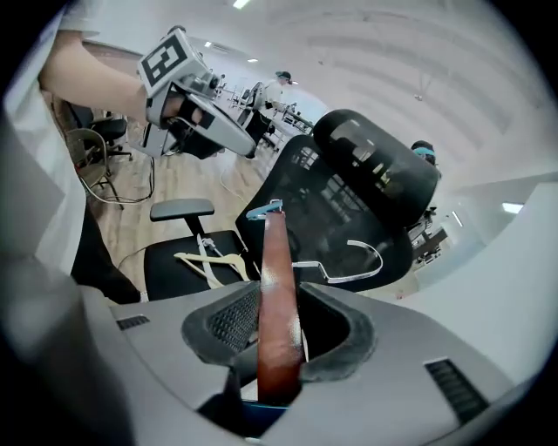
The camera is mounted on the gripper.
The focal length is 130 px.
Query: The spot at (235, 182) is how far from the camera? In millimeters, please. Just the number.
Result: 1682
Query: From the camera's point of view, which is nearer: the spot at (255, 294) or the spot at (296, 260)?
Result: spot at (255, 294)
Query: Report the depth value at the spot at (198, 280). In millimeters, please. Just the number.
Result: 453
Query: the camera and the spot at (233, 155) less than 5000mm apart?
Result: Yes
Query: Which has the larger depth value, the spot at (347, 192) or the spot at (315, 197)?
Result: spot at (315, 197)
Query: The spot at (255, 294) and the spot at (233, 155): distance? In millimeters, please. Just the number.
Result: 2446
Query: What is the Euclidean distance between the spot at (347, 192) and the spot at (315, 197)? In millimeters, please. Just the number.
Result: 97
